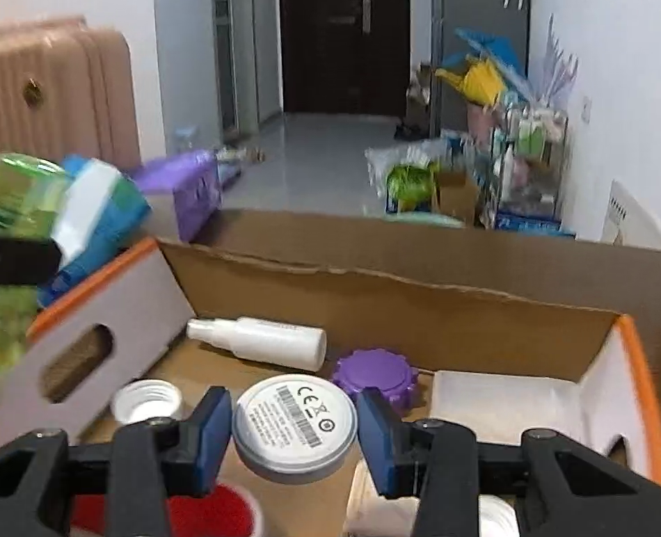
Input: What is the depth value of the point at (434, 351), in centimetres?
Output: 32.7 cm.
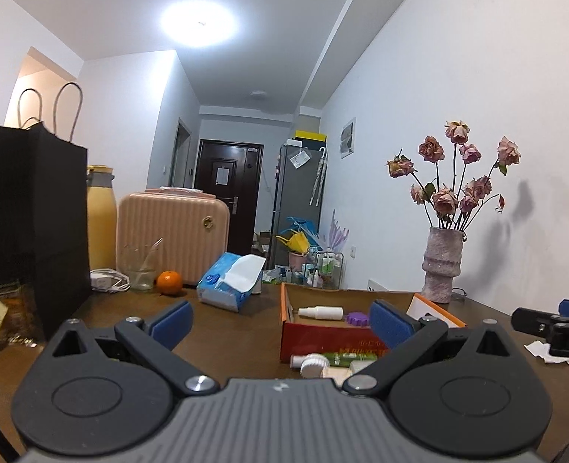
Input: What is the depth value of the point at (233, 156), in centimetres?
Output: 494.8 cm.
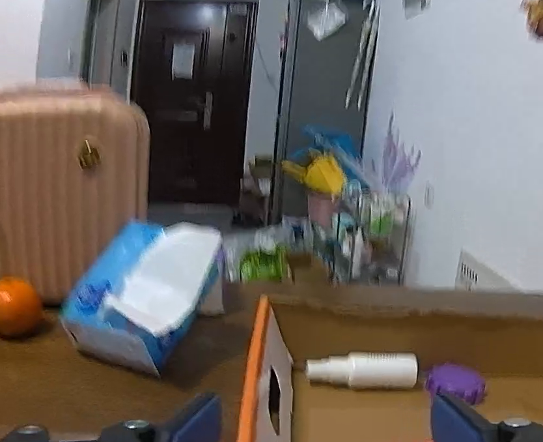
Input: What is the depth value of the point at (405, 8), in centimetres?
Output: 234.6 cm.
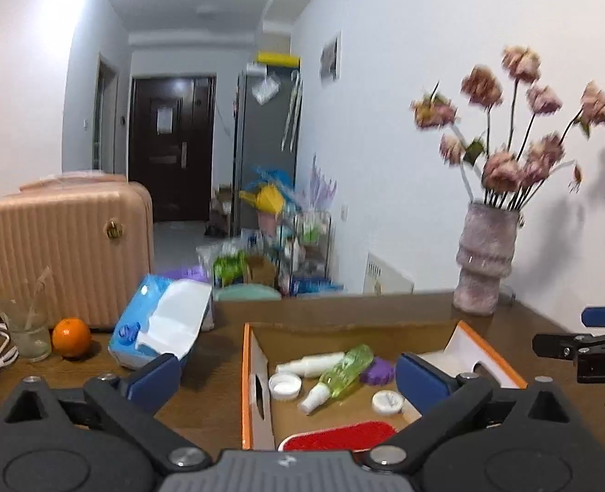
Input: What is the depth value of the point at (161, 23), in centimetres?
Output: 337.8 cm.
